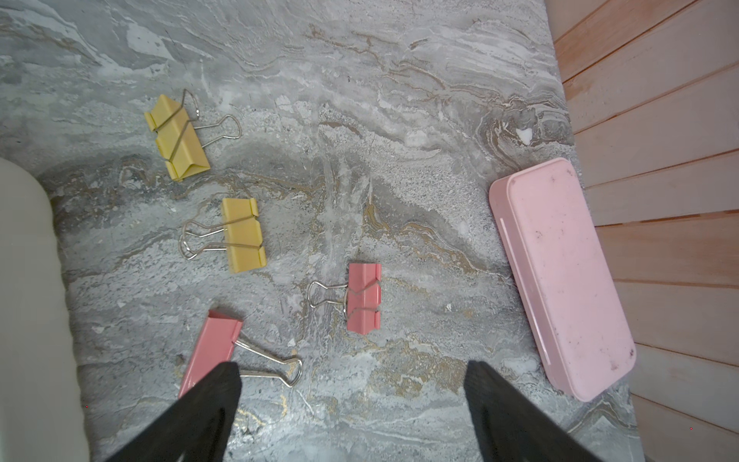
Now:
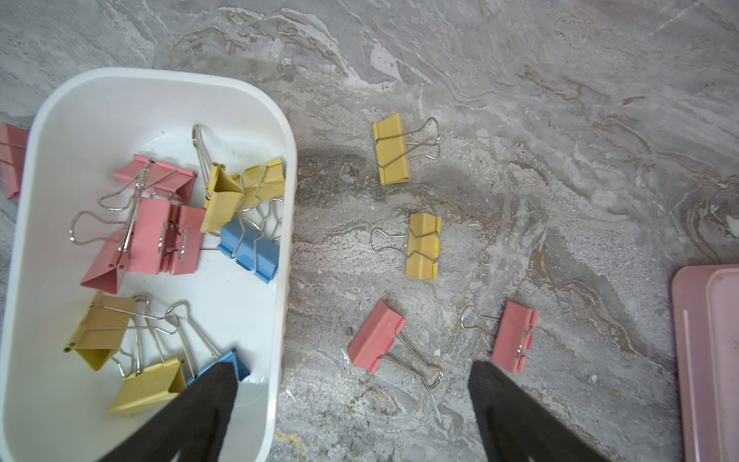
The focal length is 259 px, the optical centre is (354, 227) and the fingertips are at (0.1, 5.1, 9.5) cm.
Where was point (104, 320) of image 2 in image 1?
out of view
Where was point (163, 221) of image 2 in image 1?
out of view
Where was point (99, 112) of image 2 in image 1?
out of view
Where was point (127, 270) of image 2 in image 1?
out of view
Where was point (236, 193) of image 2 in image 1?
out of view
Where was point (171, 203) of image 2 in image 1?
out of view
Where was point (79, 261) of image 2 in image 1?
out of view
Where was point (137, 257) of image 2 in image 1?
out of view
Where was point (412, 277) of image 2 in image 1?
[240, 272]
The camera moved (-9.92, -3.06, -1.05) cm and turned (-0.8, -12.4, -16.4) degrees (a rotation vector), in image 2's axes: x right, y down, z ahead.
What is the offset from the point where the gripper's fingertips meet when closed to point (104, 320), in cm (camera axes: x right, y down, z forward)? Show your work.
In image 1: out of view, so can't triangulate
Depth ≈ 18.5 cm
Right of the camera ≈ -17.9 cm
Down from the camera ≈ 6.2 cm
From the fingertips = (right, down, depth) − fingertips = (-17.9, 6.2, 18.5) − (0.1, 5.1, 9.5) = (-18.0, 1.1, 9.0) cm
Would the fingertips close on that exact spot? no
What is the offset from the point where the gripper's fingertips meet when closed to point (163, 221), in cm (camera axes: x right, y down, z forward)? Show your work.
In image 1: out of view, so can't triangulate
Depth ≈ 18.8 cm
Right of the camera = (x − centre x) × depth ÷ focal length = (163 − 354) × 18.8 ÷ 259 = -13.9 cm
Down from the camera = (y − centre y) × depth ÷ focal length = (221 − 227) × 18.8 ÷ 259 = -0.4 cm
From the fingertips = (right, down, depth) − fingertips = (-13.9, -0.4, 18.8) − (0.1, 5.1, 9.5) = (-14.0, -5.5, 9.3) cm
Would the fingertips close on that exact spot? no
